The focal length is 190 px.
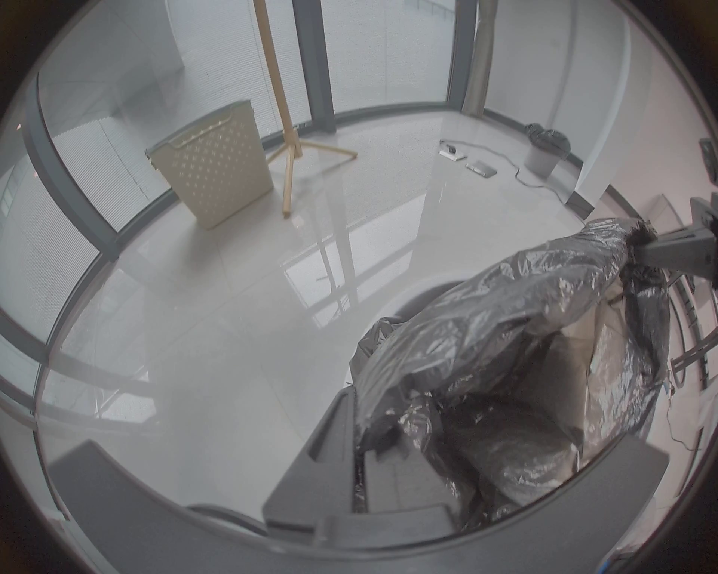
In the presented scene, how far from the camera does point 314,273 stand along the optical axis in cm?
47.6

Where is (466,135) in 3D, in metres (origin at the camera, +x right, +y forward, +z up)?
(0.724, 0.971, 1.011)

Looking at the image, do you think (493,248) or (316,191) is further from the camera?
(316,191)

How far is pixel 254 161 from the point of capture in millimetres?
559

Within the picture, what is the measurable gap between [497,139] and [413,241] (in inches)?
54.09

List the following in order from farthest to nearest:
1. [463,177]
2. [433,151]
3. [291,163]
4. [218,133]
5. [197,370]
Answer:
[433,151] → [463,177] → [291,163] → [218,133] → [197,370]

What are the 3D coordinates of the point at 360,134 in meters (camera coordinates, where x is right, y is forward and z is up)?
(0.015, 0.941, 0.888)

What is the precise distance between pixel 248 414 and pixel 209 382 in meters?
0.126

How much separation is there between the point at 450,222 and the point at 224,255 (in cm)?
71.1

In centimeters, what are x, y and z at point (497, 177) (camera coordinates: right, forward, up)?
(64.8, 69.9, 51.1)

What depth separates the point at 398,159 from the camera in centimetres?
76.3

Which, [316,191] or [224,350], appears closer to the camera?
[224,350]

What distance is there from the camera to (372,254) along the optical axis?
1.630 feet

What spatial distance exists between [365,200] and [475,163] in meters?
0.645

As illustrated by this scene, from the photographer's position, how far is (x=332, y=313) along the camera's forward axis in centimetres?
42.2

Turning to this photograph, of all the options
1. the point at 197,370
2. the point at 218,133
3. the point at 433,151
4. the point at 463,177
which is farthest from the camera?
the point at 433,151

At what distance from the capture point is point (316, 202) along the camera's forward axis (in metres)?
0.619

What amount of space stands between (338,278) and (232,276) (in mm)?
306

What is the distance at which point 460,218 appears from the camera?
558 millimetres

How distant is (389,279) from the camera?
45.7 centimetres

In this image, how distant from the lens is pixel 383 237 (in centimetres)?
52.4

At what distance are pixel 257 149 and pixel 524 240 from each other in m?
0.955

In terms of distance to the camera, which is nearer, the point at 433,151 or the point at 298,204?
the point at 298,204
